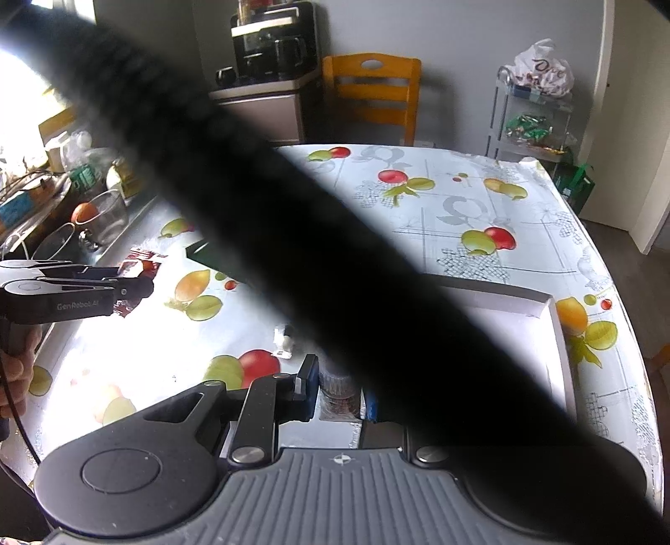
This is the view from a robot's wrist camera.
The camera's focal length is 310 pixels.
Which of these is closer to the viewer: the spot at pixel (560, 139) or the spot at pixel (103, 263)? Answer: The spot at pixel (103, 263)
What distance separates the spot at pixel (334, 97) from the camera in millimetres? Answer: 1225 mm
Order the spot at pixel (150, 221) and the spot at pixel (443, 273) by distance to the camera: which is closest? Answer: The spot at pixel (443, 273)
